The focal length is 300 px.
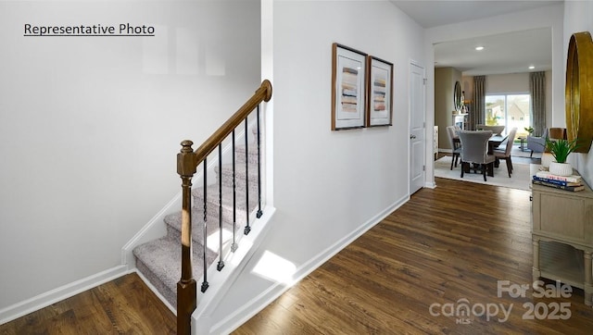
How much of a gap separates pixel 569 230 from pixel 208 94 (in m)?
3.02

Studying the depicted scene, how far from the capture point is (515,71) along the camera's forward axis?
10898mm

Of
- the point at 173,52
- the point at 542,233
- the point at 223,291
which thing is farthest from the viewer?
the point at 173,52

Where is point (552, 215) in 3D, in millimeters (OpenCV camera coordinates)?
(1756, 327, 2057)

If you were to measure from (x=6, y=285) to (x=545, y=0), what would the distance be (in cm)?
593

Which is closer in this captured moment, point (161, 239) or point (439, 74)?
point (161, 239)

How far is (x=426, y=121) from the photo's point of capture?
5137 mm

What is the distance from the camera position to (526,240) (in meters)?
2.98

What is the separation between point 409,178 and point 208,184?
9.60 ft

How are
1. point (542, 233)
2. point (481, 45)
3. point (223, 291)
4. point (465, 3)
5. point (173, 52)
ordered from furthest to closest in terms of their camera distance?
point (481, 45) > point (465, 3) > point (173, 52) > point (542, 233) > point (223, 291)

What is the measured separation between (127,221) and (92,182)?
41 centimetres

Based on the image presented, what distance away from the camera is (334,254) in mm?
2717

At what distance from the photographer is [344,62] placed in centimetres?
267

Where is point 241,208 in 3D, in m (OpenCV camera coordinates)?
(-0.40, 0.30, 2.20)

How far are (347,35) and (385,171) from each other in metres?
1.71

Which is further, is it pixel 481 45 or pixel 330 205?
pixel 481 45

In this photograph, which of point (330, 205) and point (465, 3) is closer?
point (330, 205)

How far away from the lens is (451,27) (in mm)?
4648

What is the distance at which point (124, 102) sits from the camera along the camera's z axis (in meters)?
2.32

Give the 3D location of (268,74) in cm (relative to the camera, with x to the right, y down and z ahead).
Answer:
(-19, -62, 200)

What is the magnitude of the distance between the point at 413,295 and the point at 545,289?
3.13 feet

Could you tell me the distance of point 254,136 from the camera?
317 cm

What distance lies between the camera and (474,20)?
4457 mm
